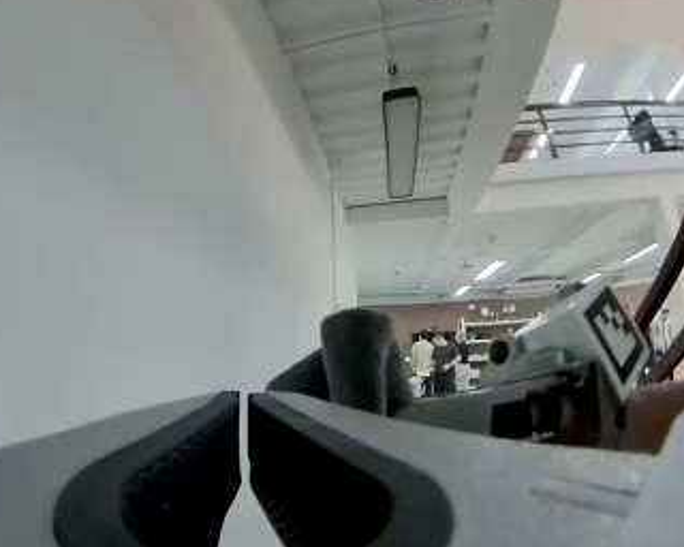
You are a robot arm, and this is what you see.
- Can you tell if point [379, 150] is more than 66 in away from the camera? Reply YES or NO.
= YES
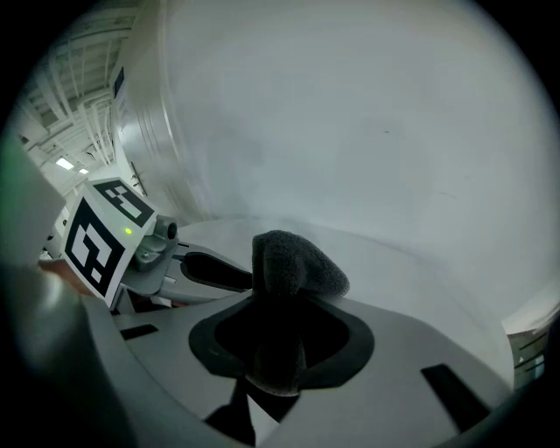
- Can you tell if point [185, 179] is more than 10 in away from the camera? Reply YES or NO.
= YES
